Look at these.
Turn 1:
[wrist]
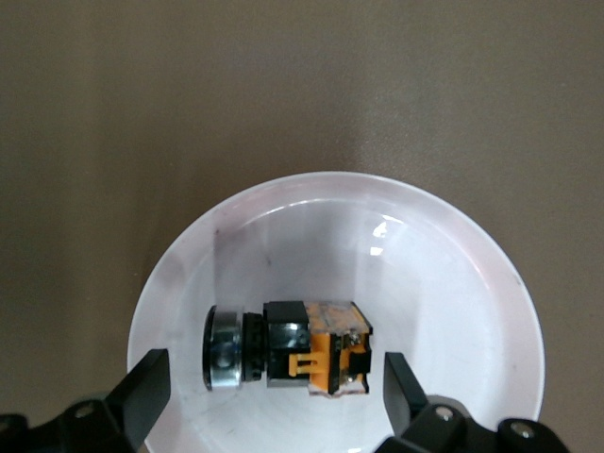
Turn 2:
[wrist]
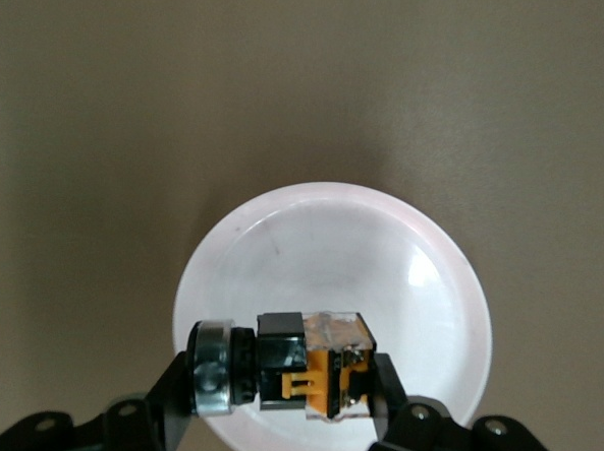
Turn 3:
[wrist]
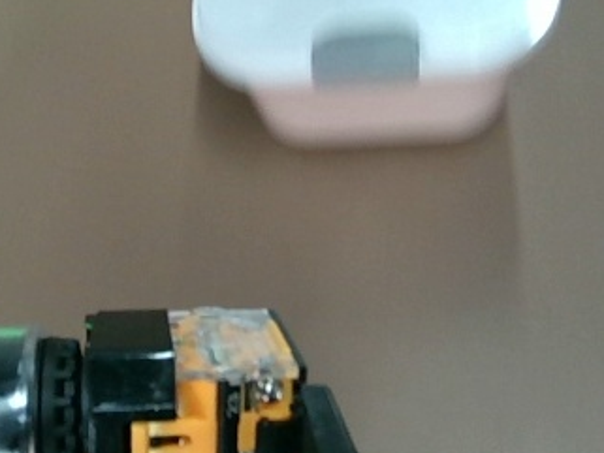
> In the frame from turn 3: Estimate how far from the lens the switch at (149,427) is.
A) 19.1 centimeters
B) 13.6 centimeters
B)
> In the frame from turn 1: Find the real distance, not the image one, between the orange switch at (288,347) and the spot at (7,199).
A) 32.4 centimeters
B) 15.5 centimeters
B)
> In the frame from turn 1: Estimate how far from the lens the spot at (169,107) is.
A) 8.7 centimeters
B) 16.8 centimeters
B)
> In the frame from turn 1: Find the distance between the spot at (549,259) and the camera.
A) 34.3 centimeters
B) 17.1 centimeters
B)
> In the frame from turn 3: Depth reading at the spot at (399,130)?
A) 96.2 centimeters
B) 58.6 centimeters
B)
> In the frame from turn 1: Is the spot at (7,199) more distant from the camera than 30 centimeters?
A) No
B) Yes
A)
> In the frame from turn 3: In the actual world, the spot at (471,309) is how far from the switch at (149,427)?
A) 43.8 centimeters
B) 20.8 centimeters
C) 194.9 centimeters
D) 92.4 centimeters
A)
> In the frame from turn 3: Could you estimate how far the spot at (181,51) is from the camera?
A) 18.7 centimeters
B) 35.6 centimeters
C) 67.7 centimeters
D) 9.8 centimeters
C)
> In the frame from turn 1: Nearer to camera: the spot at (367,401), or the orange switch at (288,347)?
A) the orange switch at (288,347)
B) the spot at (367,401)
A)
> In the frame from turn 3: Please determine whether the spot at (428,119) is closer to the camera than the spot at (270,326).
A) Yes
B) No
B)
